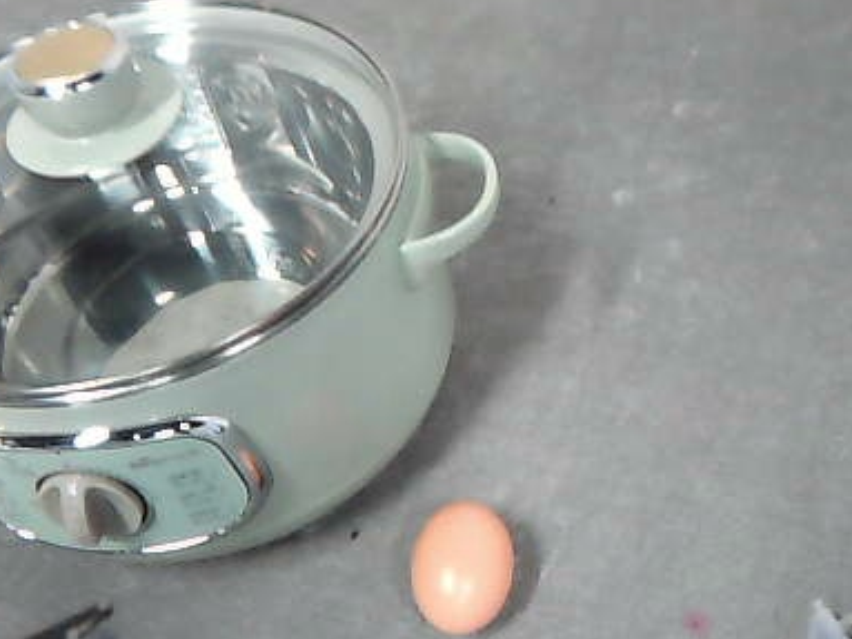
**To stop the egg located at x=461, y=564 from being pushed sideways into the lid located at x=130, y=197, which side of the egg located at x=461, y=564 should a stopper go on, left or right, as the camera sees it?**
Left

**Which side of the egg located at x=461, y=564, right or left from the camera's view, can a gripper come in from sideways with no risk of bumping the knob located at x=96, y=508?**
Right

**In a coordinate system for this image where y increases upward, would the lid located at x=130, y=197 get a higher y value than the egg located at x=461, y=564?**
Yes

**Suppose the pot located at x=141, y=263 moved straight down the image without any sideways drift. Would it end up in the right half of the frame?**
No

